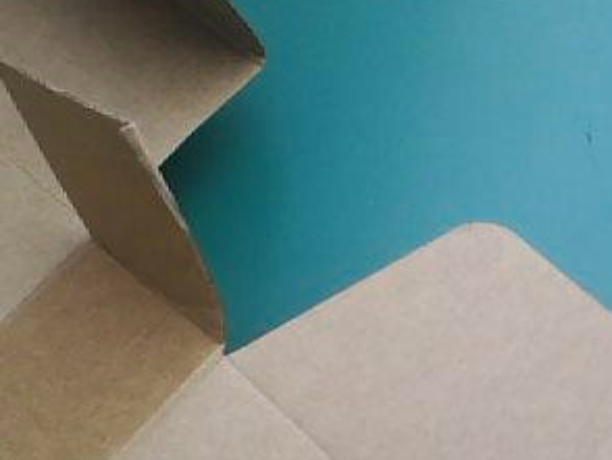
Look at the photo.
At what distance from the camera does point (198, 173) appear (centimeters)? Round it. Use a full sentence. From the viewpoint of this photo, point (198, 173) is 45cm away.
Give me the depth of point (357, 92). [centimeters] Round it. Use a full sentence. The distance between the lens and point (357, 92) is 46cm.
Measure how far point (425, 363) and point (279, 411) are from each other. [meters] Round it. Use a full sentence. Going straight from point (425, 363) to point (279, 411) covers 0.06m.
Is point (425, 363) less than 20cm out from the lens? no
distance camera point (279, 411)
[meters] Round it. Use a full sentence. Point (279, 411) has a depth from the camera of 0.36m.
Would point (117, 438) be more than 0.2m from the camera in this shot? yes
